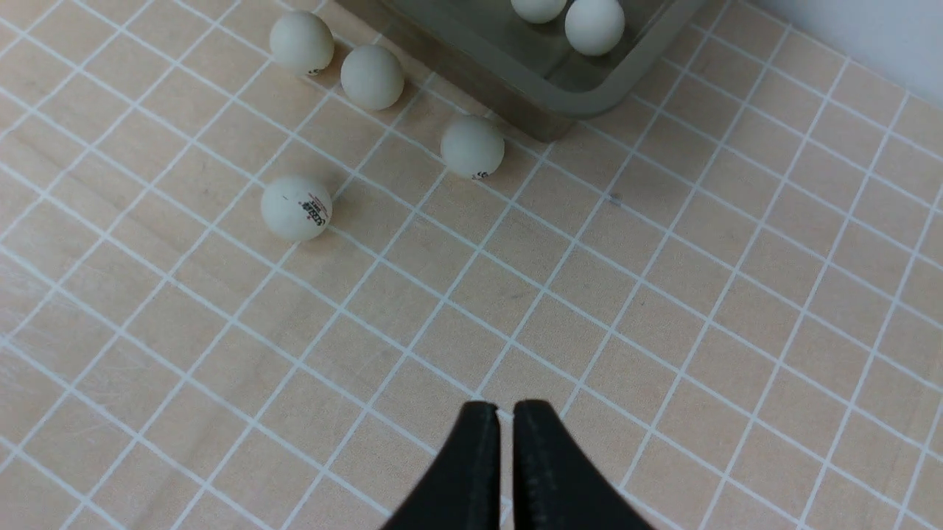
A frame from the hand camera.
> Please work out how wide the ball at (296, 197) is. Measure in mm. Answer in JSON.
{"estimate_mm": 39}
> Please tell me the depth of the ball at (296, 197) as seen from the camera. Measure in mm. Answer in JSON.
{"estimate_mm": 378}
